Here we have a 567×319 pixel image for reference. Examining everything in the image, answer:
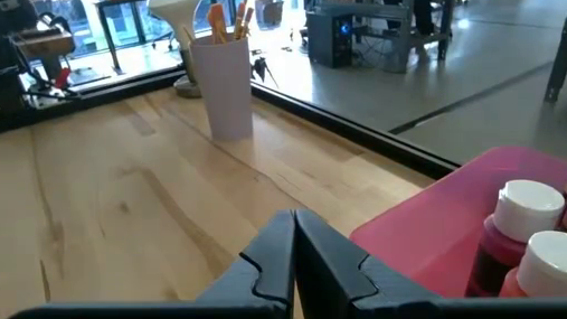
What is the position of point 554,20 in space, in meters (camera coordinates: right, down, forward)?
(3.079, -1.576, 4.279)

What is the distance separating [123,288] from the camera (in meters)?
0.279

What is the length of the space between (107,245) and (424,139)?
7.152 ft

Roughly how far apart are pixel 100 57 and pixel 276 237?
182.30 inches

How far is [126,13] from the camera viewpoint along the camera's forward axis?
4.028 m

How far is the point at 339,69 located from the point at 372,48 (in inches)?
18.57

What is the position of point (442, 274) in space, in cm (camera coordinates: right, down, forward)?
(11.3, 8.2, 26.3)

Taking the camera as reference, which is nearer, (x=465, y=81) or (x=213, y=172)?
(x=213, y=172)

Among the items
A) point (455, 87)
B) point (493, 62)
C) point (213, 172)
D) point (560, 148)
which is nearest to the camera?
point (213, 172)

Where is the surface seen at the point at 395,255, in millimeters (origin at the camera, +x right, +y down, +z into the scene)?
(75, 65, 248)

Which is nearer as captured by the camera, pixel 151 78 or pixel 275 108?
pixel 275 108

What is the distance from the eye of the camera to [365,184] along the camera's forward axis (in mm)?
382

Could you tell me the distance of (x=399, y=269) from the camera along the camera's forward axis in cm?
25.6

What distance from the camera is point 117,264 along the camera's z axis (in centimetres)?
30.1

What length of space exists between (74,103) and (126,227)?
0.410 meters

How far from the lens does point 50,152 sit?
504 millimetres

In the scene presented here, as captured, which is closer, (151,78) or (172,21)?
(172,21)

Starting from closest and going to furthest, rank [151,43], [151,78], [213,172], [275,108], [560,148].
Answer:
1. [213,172]
2. [275,108]
3. [151,78]
4. [560,148]
5. [151,43]

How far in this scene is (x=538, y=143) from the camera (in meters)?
2.092

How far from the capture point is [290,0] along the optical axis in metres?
4.967

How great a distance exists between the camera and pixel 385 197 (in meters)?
0.359

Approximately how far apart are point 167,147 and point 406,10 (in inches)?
126.54

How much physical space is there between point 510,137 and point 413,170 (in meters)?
2.148
